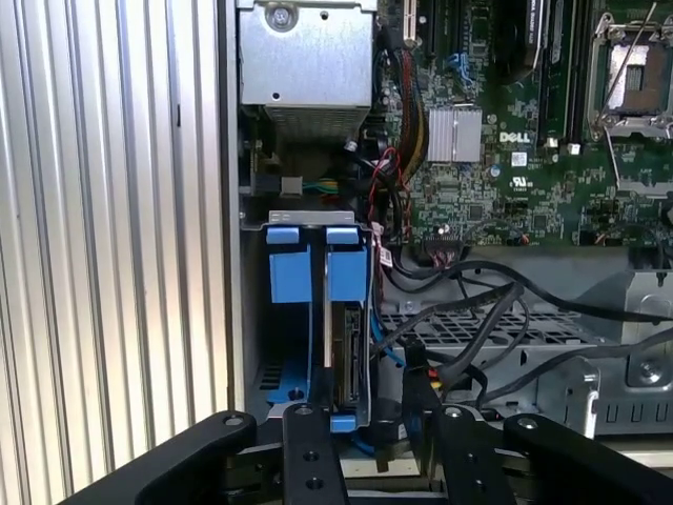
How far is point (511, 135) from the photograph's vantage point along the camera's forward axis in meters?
0.349

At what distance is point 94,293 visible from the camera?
0.358 m

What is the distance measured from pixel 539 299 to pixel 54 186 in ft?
1.418

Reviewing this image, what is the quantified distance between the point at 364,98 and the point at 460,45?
18.9 cm

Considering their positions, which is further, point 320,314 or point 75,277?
point 75,277

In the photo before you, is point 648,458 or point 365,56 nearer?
point 365,56

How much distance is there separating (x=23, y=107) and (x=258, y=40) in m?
0.260

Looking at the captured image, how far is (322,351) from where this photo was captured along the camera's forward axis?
0.770 feet

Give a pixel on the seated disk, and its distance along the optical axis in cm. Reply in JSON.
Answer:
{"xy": [342, 359], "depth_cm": 23.0}

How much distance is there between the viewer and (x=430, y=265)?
1.195ft

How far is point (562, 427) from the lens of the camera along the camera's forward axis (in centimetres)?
10.2

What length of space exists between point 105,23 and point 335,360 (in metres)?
0.326

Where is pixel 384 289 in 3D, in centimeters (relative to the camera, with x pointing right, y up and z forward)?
(4.3, -2.8, 37.0)

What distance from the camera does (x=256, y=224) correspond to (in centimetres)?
21.9

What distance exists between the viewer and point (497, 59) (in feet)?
1.035

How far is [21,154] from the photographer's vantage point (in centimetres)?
33.8

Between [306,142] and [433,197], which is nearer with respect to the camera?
[306,142]

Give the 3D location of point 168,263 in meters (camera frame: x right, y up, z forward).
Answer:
(-0.145, -0.005, 0.361)
